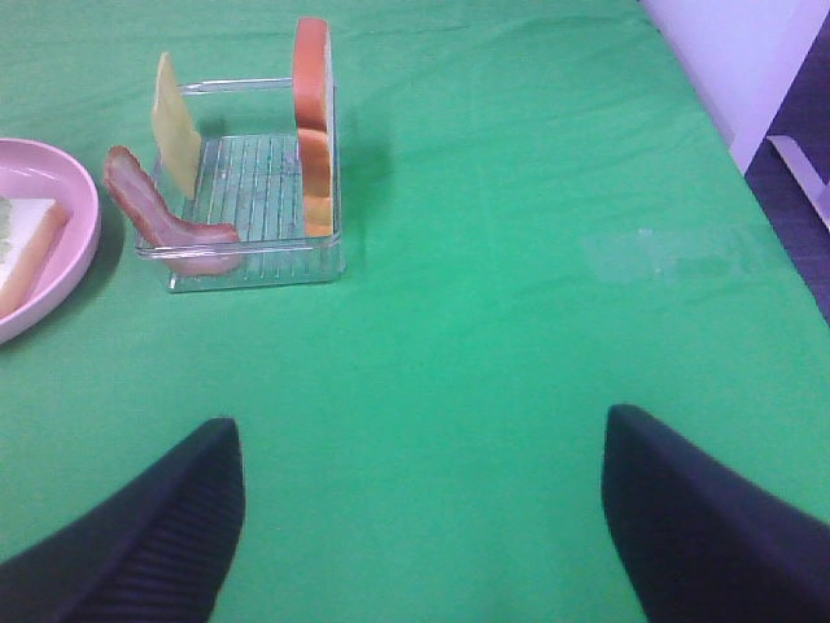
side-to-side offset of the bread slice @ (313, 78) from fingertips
5.7 cm to the left

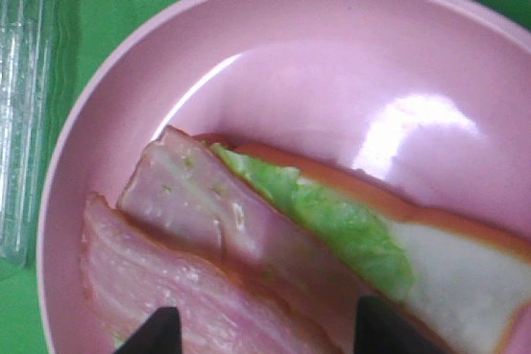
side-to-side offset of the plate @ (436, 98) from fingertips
5.2 cm to the right

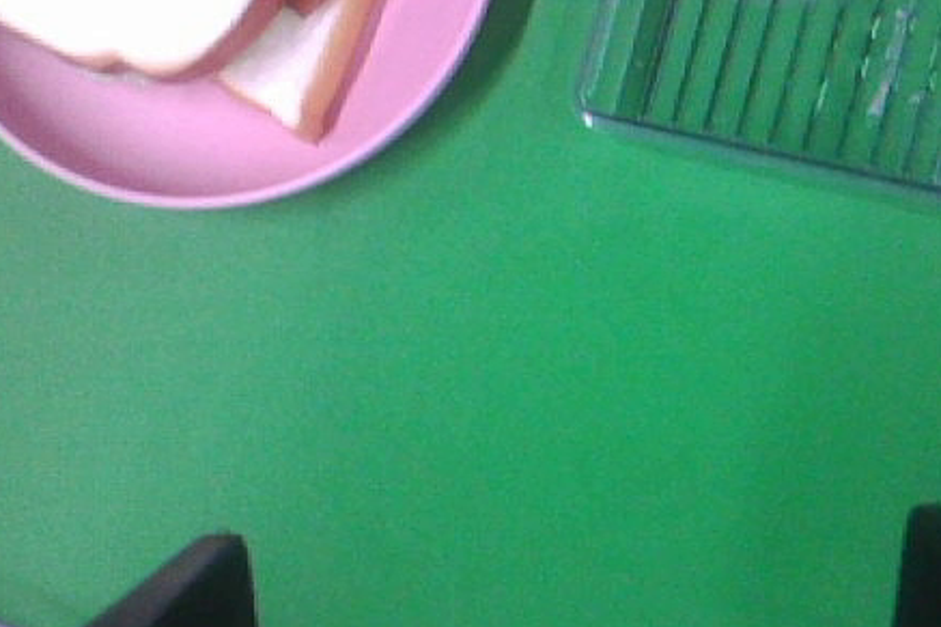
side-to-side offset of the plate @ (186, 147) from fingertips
12.4 cm to the left

